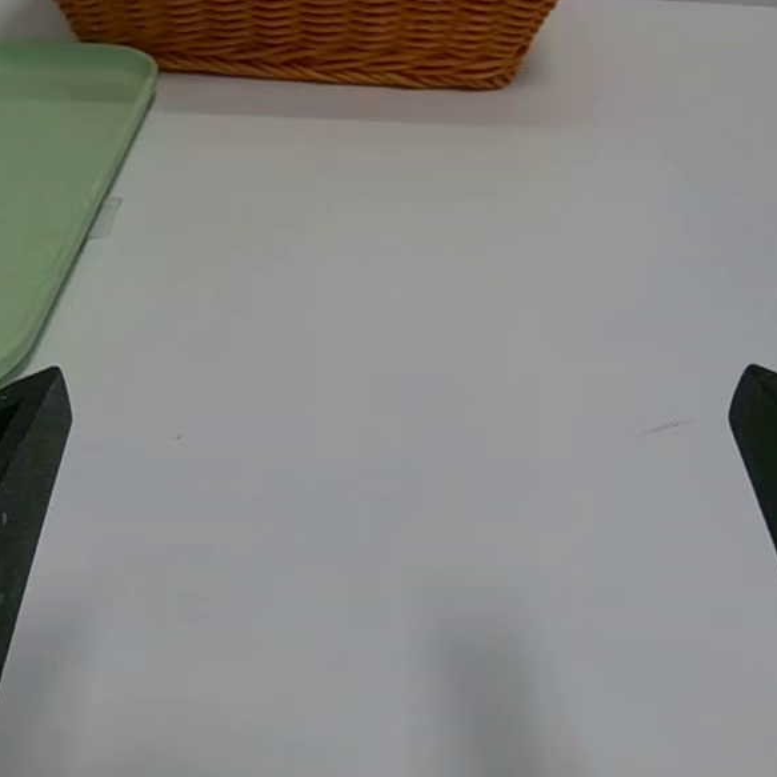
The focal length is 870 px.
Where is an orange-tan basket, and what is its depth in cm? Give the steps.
Pixel: (343, 15)
Endpoints: (67, 17), (544, 17)
Size in pixels = 544 - 67 = 477 px
Actual size ~ 23.5 cm
Distance from the camera = focal length * actual size / size in pixels = 870 * 23.5 / 477 = 42.9 cm
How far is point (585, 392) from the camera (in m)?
0.272
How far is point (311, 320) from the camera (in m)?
0.294
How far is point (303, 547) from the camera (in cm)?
22.1
